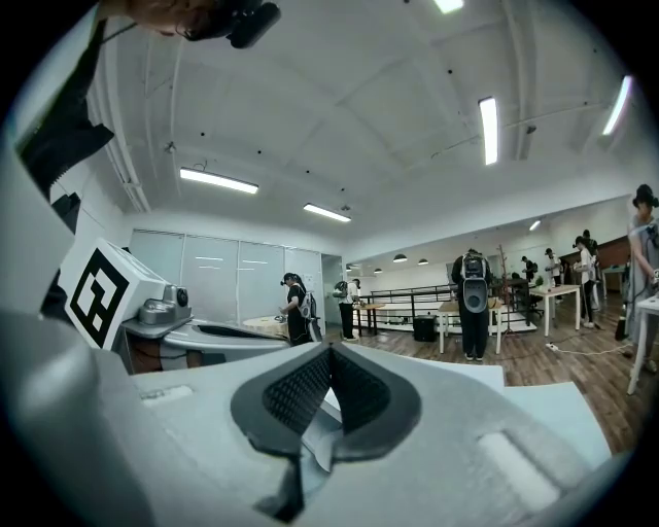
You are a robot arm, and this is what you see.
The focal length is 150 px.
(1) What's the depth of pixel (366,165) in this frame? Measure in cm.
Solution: Estimated at 278.3 centimetres.
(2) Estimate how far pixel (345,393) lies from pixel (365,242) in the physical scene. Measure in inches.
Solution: Approximately 179.0 inches.
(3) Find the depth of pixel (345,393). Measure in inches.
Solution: Estimated at 3.2 inches.
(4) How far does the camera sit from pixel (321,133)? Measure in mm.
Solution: 2060 millimetres from the camera.
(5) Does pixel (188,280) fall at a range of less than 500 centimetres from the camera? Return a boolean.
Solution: true
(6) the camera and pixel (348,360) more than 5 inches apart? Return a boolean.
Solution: false
